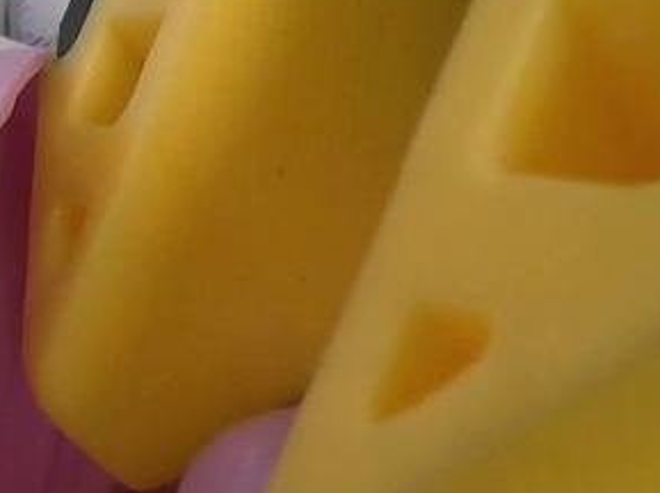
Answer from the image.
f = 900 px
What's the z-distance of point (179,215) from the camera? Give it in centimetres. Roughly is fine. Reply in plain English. The camera depth at point (179,215) is 6 cm.
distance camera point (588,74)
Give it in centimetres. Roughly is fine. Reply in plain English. The image puts point (588,74) at a depth of 4 cm.
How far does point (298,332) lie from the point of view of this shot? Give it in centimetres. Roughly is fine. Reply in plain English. Point (298,332) has a depth from the camera of 7 cm.
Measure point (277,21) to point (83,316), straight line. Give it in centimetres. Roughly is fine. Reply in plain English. The distance from point (277,21) to point (83,316) is 3 cm.
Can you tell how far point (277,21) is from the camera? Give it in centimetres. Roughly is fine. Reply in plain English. As far as I can tell, point (277,21) is 7 cm from the camera.
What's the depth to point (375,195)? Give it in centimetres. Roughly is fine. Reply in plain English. The estimated depth of point (375,195) from the camera is 8 cm.
